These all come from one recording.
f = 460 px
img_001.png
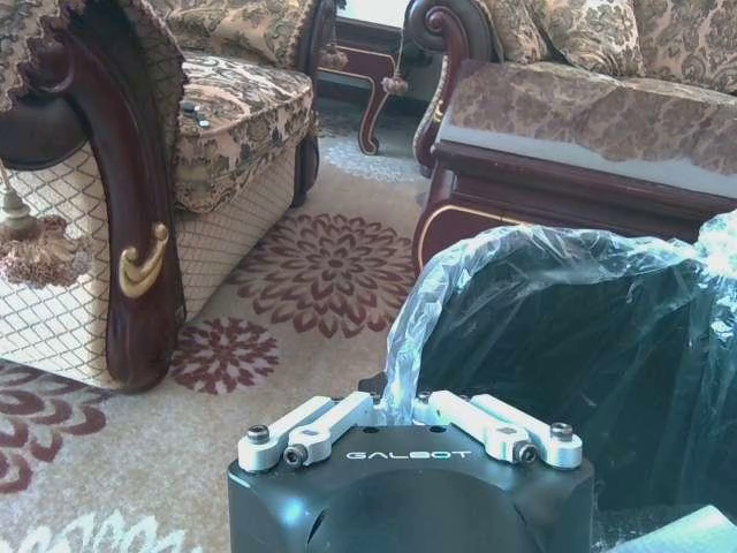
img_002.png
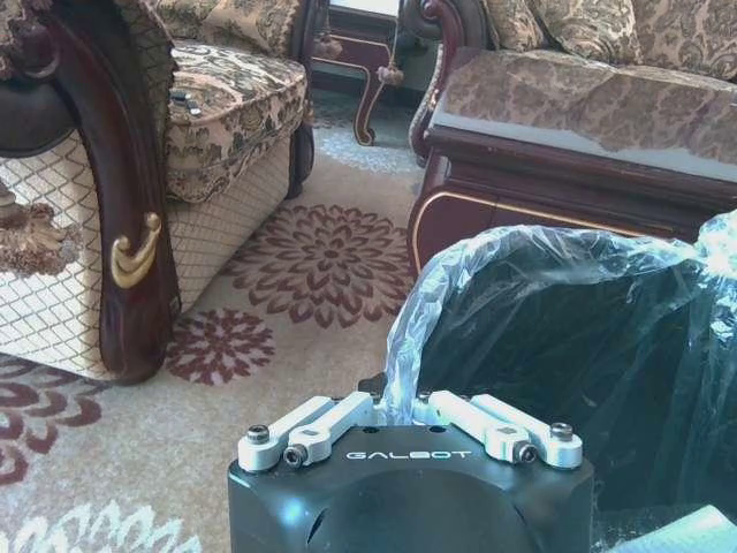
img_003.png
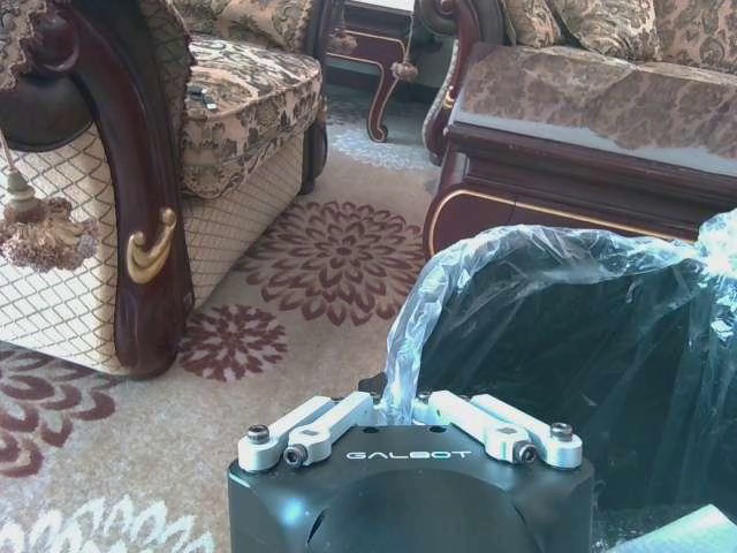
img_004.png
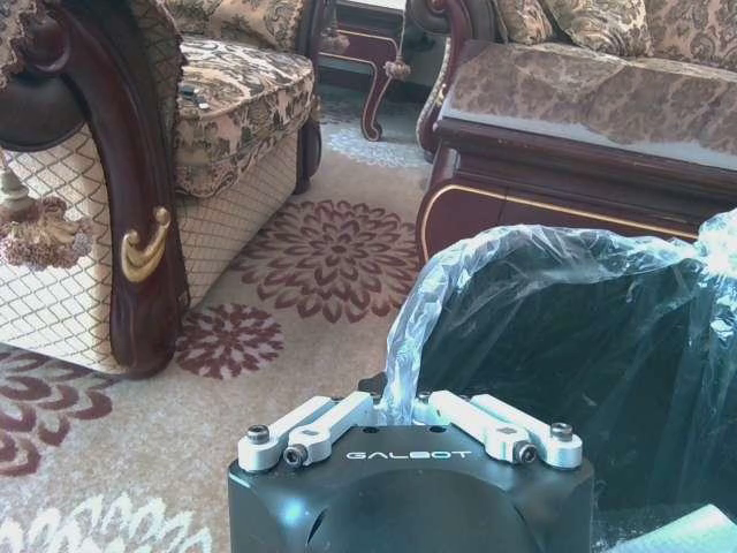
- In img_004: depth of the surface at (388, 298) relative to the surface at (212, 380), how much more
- Around 0.26 m deeper.
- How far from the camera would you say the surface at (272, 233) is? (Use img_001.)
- 1.32 m, roughly.
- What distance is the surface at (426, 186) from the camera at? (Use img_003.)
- I'd estimate 1.64 m.
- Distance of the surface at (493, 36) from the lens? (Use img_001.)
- The surface at (493, 36) sits about 1.58 m away.
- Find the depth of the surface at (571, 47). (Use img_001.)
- 1.75 m or so.
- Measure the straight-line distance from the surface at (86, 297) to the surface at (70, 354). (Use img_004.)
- Somewhere around 0.11 m.
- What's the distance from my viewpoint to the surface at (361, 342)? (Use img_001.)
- I'd estimate 1.00 m.
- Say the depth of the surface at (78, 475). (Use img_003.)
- 0.66 m.
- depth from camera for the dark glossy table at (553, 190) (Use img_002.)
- Maybe 0.63 m.
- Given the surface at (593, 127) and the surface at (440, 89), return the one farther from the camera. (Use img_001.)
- Looks like the surface at (440, 89).
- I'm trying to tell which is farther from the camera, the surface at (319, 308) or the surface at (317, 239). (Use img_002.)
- Probably the surface at (317, 239).
